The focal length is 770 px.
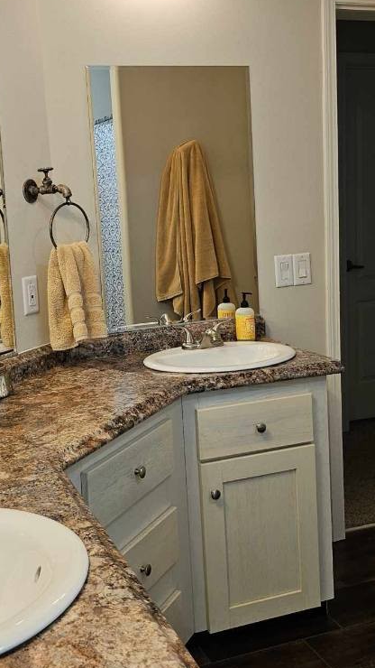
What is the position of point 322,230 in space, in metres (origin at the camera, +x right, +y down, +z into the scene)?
(0.53, -0.40, 3.01)

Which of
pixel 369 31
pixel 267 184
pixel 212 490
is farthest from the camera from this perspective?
pixel 369 31

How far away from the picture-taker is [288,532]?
8.11ft

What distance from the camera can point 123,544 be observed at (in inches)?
77.9

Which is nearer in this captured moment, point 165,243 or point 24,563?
point 24,563

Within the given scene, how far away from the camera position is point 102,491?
188 cm

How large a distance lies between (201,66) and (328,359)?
1.14m

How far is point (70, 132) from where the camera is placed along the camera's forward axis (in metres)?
2.60

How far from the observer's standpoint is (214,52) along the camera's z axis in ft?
8.99

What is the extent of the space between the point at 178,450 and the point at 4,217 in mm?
880

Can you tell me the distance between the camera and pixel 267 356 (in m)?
2.66

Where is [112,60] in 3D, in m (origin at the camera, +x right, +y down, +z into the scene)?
(-0.26, -0.94, 2.61)

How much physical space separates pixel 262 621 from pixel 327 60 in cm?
202

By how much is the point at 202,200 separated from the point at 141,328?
51 cm

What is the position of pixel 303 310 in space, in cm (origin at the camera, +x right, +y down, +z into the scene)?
(45, -9, 302)

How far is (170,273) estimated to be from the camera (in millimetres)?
2787

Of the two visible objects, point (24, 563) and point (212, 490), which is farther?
point (212, 490)

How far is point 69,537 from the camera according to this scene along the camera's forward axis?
1.16 metres

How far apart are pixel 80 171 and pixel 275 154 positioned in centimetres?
75

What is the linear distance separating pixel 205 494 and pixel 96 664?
4.87 feet

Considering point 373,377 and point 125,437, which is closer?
point 125,437

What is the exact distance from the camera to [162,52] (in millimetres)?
2671

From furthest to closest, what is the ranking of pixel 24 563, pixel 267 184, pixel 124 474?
pixel 267 184 → pixel 124 474 → pixel 24 563
